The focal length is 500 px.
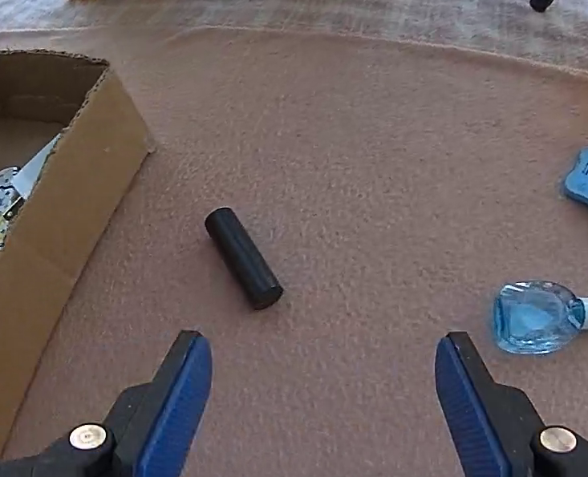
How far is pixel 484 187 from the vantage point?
0.234m

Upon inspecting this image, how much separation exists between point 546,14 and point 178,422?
0.346 m

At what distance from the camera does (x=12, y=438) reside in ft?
0.702

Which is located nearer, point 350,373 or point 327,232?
point 350,373

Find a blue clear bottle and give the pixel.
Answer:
(541, 319)

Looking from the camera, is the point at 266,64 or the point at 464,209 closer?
the point at 464,209

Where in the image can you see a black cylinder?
(244, 259)

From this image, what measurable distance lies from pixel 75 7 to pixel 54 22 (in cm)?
2.6

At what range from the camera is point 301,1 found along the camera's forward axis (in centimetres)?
34.1

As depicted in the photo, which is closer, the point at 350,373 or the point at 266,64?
the point at 350,373

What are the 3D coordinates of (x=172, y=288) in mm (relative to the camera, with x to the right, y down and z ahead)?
(-60, 25, 240)

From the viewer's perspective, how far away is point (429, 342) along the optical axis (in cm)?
20.4

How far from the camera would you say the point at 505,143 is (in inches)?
9.63

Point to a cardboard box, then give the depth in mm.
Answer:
[55, 243], 224 mm

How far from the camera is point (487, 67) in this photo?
0.273m

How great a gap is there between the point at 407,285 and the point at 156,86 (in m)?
0.217

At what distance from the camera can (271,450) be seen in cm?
19.4

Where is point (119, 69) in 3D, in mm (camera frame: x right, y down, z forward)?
(-131, -124, 337)

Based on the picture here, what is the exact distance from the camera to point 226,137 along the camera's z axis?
28.2cm

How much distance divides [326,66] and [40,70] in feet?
0.607
